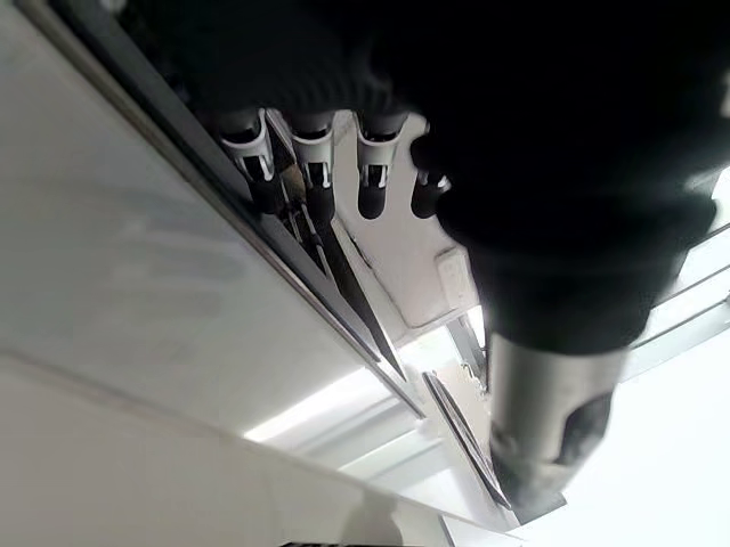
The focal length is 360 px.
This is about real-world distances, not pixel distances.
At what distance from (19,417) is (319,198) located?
5.53 inches

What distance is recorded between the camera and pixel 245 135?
0.11 meters

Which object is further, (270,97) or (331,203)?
(331,203)

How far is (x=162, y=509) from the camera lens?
17.0 centimetres

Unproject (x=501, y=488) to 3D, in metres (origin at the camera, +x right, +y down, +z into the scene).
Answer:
(0.040, 0.061, 0.110)

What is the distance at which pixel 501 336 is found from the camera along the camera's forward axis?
0.218 feet

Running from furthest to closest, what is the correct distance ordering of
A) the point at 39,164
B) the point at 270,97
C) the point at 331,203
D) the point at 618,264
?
1. the point at 331,203
2. the point at 39,164
3. the point at 270,97
4. the point at 618,264

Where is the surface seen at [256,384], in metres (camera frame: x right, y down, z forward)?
(-0.064, 0.051, 0.194)

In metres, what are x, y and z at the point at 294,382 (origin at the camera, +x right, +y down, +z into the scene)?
(-0.045, 0.052, 0.205)

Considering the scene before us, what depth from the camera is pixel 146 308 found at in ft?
0.44

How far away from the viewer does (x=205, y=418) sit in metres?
0.20

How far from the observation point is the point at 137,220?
11.5 cm

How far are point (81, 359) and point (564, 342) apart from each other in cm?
17.0

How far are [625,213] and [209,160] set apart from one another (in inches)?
4.52

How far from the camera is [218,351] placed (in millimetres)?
165

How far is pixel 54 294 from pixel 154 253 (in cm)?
3.6

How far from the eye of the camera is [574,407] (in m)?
0.07

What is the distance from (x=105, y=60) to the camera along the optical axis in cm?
8.7

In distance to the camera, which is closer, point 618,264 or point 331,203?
point 618,264

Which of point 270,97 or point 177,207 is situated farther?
point 177,207

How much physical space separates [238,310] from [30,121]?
8.7cm

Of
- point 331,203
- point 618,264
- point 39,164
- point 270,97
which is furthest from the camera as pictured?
point 331,203

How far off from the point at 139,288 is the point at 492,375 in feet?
0.41
